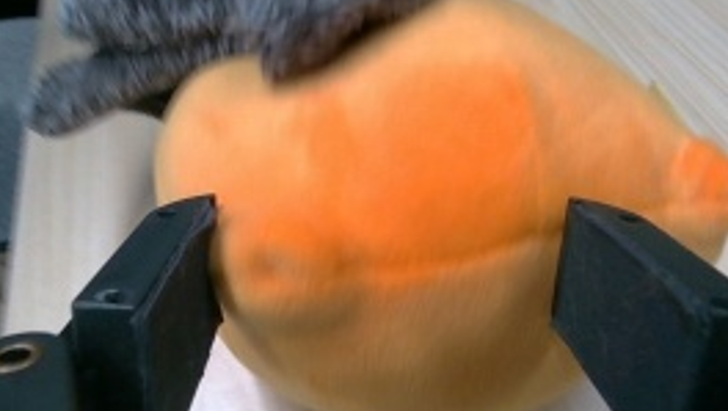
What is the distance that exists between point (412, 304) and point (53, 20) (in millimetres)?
292

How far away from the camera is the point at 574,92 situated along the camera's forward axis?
0.328ft

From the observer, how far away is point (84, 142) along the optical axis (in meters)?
0.25

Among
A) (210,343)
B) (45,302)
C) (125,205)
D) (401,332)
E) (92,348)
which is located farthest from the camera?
(125,205)

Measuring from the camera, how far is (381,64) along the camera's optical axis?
11.9 centimetres

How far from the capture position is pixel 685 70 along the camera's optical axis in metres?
0.27

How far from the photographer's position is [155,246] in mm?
81

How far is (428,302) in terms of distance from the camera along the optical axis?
11.4 centimetres

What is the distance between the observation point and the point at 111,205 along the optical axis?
228 millimetres

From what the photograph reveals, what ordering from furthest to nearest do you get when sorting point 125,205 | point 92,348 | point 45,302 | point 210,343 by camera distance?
point 125,205 → point 45,302 → point 210,343 → point 92,348

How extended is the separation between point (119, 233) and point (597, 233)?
0.18 metres

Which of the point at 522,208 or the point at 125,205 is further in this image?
the point at 125,205

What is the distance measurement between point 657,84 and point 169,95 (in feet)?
0.67

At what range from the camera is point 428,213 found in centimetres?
11.3

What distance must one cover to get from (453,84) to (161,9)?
3.20 inches

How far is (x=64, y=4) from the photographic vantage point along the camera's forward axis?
0.15 metres

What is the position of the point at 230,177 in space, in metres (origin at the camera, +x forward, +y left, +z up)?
(0.104, 0.024, 0.005)

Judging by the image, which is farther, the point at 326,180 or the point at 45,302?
the point at 45,302

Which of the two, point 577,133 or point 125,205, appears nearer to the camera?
point 577,133

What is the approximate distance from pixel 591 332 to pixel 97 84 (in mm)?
139

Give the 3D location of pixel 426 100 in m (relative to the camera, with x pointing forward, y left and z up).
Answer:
(0.117, -0.012, 0.020)

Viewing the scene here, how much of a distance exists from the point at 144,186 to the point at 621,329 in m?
0.20

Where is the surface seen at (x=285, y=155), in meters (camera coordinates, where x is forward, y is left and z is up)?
(0.107, 0.014, 0.009)
